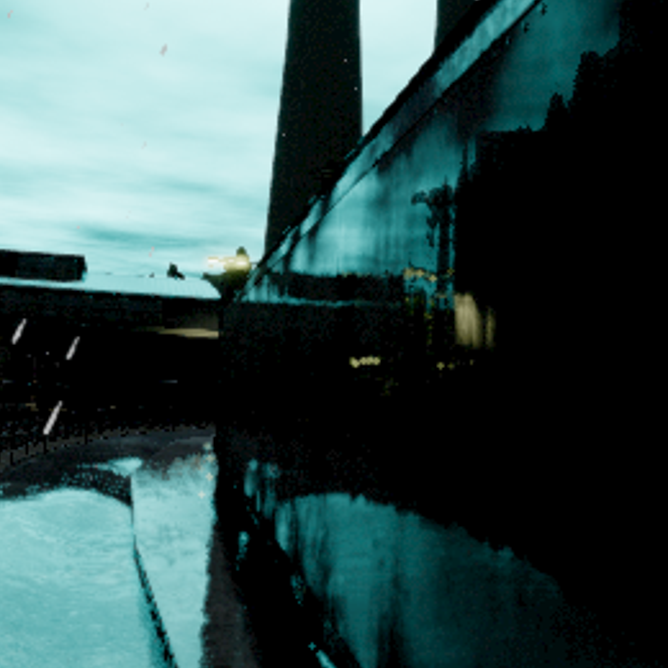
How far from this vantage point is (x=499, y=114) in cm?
262

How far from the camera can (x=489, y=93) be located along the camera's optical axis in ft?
8.93

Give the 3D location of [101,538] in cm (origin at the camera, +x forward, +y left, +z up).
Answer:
(1414, 393, -342)

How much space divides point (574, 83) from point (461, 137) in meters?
0.87

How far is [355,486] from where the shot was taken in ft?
14.1

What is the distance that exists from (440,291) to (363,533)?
1510 millimetres

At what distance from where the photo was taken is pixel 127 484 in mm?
20237

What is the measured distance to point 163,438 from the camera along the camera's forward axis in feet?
105

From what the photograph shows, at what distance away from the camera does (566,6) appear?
86.3 inches

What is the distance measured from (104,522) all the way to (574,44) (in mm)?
14817

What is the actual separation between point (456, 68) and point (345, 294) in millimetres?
1989

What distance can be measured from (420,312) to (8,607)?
7.88m

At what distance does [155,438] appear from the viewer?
1244 inches

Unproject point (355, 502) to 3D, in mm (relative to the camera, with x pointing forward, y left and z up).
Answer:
(4281, -116, -853)

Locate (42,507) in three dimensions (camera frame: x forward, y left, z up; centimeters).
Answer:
(1508, 526, -309)

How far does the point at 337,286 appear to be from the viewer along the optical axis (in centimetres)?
507

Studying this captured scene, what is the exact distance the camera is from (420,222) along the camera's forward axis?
343cm
